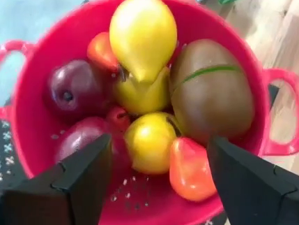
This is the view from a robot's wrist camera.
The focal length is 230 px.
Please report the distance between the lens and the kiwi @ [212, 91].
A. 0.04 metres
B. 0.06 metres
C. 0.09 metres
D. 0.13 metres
D.

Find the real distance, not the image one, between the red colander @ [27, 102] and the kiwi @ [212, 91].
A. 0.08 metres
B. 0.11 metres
B.

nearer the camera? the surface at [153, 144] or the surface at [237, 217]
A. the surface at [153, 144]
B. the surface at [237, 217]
B.

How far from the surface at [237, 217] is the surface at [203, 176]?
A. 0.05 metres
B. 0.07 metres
A.

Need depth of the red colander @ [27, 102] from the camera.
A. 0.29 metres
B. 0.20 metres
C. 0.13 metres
C.

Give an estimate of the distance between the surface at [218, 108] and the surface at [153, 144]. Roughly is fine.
0.04 metres

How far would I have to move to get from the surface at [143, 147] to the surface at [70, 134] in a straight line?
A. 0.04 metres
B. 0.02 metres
A.

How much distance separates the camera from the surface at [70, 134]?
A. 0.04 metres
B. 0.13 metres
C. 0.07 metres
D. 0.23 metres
B.

